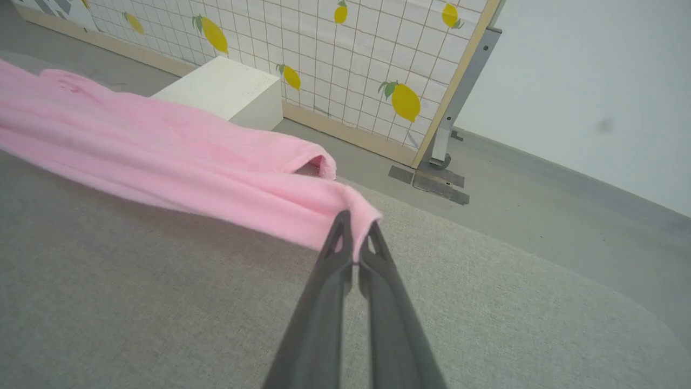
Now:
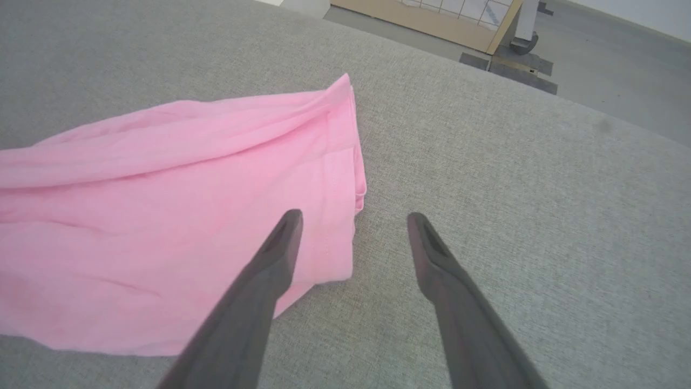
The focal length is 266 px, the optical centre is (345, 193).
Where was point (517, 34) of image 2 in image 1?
[433, 155]
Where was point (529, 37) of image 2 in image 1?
[442, 158]
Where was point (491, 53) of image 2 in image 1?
[415, 167]
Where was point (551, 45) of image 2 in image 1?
[463, 163]
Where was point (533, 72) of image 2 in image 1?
[449, 184]
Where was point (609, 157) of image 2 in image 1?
[477, 277]
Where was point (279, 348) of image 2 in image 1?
out of view
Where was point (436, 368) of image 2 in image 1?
out of view
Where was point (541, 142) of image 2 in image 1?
[422, 264]
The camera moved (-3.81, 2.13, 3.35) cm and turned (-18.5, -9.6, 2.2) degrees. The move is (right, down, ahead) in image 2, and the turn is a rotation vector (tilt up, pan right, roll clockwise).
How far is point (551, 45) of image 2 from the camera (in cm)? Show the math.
Same point in image 1: (463, 163)
Lens distortion: too large to triangulate
Depth ≈ 66.4 cm
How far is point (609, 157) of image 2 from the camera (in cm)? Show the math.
Same point in image 1: (477, 277)
Lens distortion: too large to triangulate
Depth ≈ 19.0 cm
